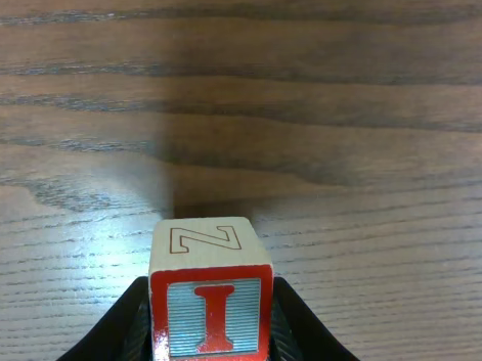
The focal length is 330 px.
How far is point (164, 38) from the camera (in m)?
0.10
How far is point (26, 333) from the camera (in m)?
0.13
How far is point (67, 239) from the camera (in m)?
0.12
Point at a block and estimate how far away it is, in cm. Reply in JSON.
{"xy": [211, 270], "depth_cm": 7.7}
